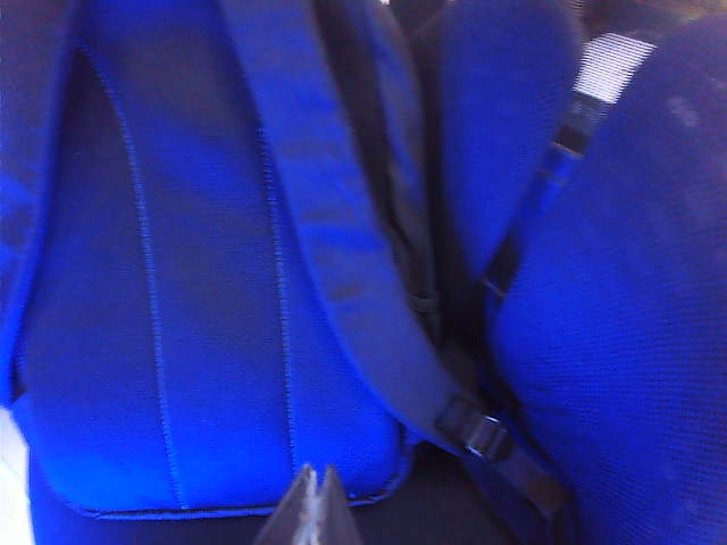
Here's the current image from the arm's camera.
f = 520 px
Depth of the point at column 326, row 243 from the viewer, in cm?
Close to 35.9 cm.

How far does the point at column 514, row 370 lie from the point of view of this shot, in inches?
That's 16.1 in.

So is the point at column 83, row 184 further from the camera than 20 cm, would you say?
Yep

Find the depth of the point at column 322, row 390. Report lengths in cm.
Close to 40.1 cm.

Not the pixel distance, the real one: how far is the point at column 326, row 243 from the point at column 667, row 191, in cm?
Around 20.6 cm.

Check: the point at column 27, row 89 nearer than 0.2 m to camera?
Nope

